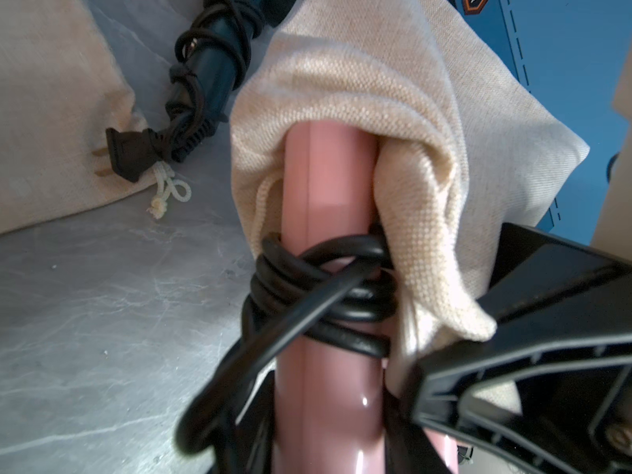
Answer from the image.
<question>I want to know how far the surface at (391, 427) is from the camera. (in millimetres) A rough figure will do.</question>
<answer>70</answer>
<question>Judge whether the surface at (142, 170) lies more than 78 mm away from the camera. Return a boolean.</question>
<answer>True</answer>
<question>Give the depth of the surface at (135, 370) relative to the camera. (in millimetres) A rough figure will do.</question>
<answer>168</answer>
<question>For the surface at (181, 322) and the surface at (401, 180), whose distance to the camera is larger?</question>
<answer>surface at (181, 322)</answer>
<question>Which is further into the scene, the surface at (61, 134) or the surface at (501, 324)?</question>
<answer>surface at (61, 134)</answer>
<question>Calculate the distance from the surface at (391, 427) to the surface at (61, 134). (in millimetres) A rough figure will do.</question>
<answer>212</answer>
